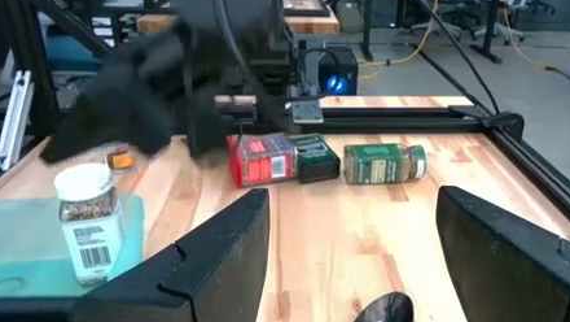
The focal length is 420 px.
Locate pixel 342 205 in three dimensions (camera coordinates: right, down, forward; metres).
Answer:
(0.073, 0.056, 0.528)

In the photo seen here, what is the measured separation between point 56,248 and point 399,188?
408mm

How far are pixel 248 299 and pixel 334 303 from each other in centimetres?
32.7

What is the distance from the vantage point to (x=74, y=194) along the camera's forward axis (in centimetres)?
36.9

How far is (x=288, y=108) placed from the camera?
743 mm

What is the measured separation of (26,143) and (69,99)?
0.102 meters

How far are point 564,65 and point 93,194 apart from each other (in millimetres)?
4459

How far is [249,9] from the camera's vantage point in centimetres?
25.5

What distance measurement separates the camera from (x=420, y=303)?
38.5 centimetres

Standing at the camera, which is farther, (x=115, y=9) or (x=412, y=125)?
(x=115, y=9)

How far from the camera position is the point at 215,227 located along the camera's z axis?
0.273ft

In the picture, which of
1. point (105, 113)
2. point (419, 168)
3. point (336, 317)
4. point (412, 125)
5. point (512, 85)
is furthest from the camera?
point (512, 85)

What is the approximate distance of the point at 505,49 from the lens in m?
4.413

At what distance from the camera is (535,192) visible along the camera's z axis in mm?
536

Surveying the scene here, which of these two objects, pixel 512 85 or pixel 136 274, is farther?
pixel 512 85

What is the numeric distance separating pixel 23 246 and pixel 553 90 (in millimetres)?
3865

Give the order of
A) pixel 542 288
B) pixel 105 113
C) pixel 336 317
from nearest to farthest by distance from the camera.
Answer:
pixel 542 288, pixel 105 113, pixel 336 317

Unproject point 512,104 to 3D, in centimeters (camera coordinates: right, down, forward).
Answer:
(172.5, -42.6, 303.1)

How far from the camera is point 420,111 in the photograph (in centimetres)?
75.3

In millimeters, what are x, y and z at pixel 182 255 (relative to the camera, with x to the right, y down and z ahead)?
(-17, 15, 72)

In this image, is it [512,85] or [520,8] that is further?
[520,8]

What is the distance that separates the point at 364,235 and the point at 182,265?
0.425 meters

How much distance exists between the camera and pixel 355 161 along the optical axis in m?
0.556
